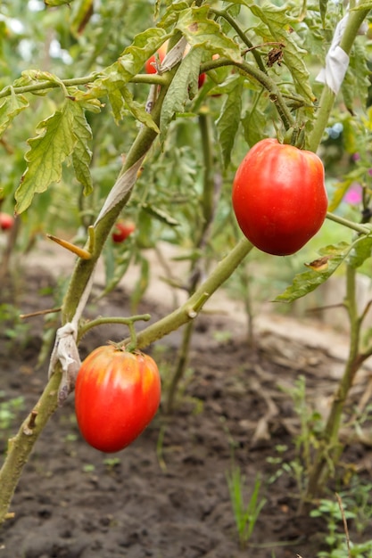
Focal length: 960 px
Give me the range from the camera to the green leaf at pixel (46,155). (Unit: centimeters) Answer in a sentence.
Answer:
The camera sees the green leaf at pixel (46,155) at a depth of 67.0cm.
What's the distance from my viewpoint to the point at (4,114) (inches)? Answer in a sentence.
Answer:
The distance from the camera to the point at (4,114) is 25.9in.
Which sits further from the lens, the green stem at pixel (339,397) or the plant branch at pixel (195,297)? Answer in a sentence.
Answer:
Of the two, the plant branch at pixel (195,297) and the green stem at pixel (339,397), the farther is the green stem.
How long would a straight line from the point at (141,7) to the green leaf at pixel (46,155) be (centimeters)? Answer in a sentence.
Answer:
The Euclidean distance from the point at (141,7) to the green leaf at pixel (46,155) measures 61.4cm.
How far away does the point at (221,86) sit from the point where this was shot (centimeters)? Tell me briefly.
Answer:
The point at (221,86) lies at roughly 75.8cm from the camera.
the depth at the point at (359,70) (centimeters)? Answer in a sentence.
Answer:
Looking through the camera, the point at (359,70) is about 81.5cm away.
